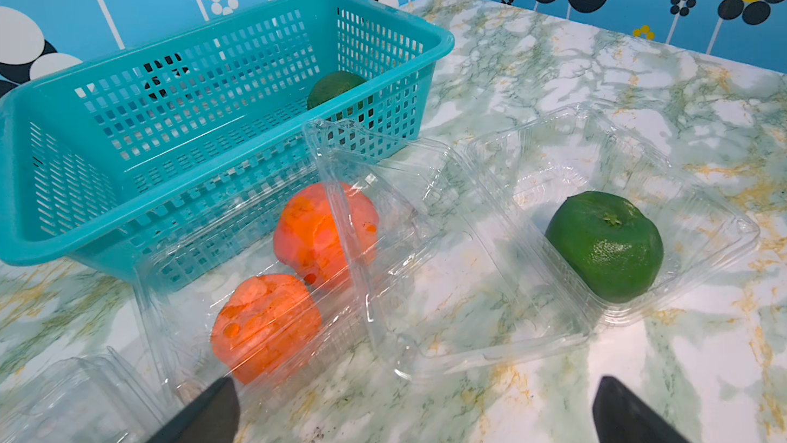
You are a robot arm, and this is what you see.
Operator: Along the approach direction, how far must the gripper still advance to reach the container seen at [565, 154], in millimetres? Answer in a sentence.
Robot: Ignoring sideways offset, the container seen at [565, 154] is ahead of the fingertips along the gripper's pointing direction by 292 millimetres.
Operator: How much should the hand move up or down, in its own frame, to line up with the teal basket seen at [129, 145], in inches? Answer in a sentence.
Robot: The up/down offset of the teal basket seen at [129, 145] from the tool axis, in the gripper's frame, is 2.1 inches down.
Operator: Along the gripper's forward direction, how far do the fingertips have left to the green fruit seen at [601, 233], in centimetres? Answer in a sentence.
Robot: Projected onto the approach axis, the distance from the fingertips to the green fruit seen at [601, 233] comes to 14.3 centimetres.
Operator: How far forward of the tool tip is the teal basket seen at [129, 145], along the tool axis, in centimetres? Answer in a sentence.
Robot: In the pointing direction, the distance still to close between the jaws and the teal basket seen at [129, 145] is 32.0 centimetres.
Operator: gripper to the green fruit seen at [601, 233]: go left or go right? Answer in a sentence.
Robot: Compared with the jaws, the green fruit seen at [601, 233] is off to the right.
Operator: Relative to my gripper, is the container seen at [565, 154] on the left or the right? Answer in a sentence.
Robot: To center on the container seen at [565, 154], the arm must translate right.
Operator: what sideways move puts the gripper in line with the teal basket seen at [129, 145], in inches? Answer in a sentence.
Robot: Centering the tool tip on the teal basket seen at [129, 145] calls for a sideways translation of 12.3 inches left.
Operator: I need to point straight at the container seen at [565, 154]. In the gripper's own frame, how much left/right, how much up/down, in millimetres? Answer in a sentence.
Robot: The in-plane displacement from the gripper axis to the container seen at [565, 154] amounts to 163 millimetres right and 53 millimetres down.
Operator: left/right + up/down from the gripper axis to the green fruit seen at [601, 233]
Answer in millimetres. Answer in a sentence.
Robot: In the gripper frame, pointing the fingers straight at the green fruit seen at [601, 233] calls for a shift of 129 millimetres right and 47 millimetres down.
